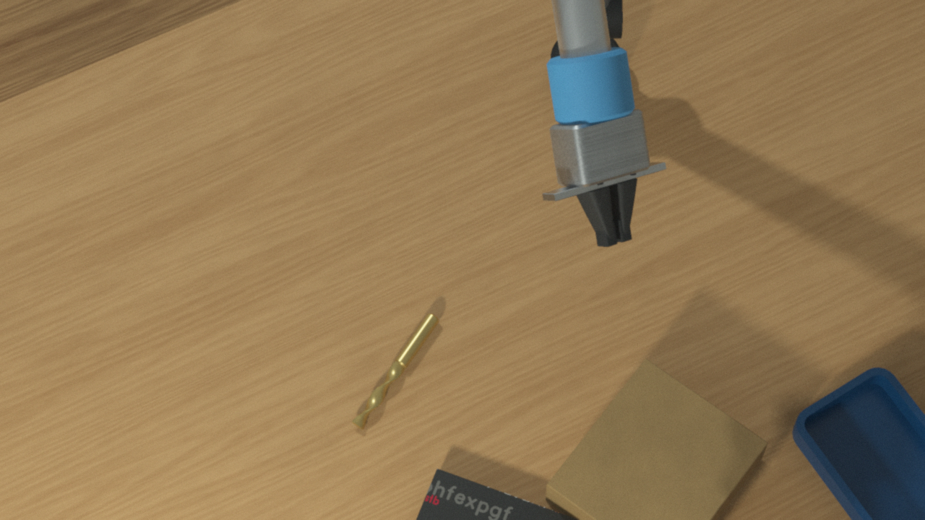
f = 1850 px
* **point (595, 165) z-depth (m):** 1.4
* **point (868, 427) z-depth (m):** 1.6
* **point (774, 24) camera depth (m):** 1.8
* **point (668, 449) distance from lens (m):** 1.6
